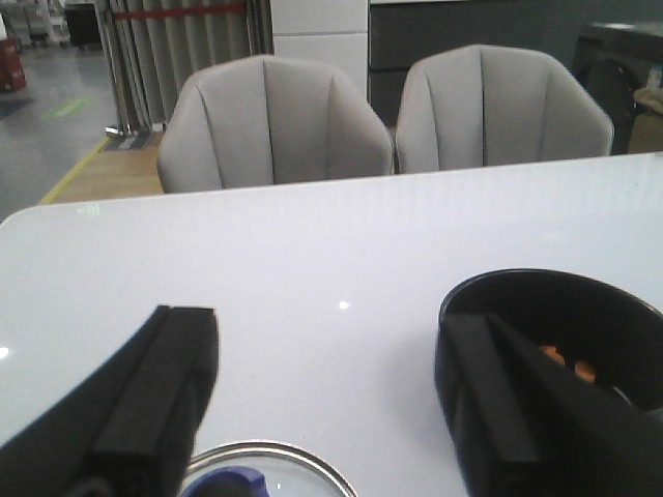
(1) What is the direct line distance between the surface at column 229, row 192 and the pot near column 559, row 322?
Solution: About 22.6 in
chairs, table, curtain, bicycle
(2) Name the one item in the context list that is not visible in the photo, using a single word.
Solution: bicycle
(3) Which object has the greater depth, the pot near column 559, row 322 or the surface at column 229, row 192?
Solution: The surface at column 229, row 192
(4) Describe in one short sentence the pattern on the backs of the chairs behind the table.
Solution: The chair backs have vertical seams that divide them into padded panels.
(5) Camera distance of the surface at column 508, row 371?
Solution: About 3.3 in
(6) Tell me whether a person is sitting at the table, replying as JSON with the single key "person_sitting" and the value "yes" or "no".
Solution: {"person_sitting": "no"}
